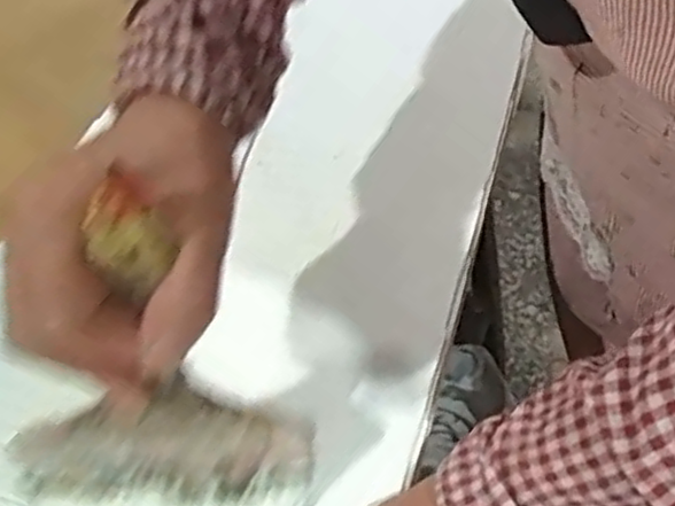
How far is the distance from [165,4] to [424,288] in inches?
8.09

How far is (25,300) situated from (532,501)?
0.206 metres

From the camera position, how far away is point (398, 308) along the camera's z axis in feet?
1.452

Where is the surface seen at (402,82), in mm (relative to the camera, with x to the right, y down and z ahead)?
(58, -147, 673)

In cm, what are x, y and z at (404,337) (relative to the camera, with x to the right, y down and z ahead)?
(3.9, 4.7, 43.2)

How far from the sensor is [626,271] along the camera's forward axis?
1.390ft

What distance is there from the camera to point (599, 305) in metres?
0.497

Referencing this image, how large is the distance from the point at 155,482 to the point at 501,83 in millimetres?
345

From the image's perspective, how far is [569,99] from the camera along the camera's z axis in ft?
1.255

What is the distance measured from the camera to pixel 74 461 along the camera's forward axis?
36.3 centimetres

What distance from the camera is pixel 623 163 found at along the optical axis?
1.195 feet

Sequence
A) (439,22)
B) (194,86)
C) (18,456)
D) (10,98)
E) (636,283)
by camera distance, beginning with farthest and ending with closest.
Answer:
(10,98) > (439,22) > (636,283) > (18,456) > (194,86)

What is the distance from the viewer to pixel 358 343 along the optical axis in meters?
0.435

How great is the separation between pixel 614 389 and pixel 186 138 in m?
0.190

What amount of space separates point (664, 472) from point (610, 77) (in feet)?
0.585

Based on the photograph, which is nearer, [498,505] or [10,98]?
[498,505]

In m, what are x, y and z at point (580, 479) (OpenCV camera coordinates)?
(0.097, 0.091, 0.303)

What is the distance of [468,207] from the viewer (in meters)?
0.470

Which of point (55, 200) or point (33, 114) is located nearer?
point (55, 200)

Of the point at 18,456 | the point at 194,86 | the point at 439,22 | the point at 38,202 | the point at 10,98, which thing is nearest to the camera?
the point at 38,202

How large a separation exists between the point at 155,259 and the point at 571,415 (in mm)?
171

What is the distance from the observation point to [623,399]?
0.944 feet

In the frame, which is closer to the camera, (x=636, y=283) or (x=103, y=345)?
(x=103, y=345)
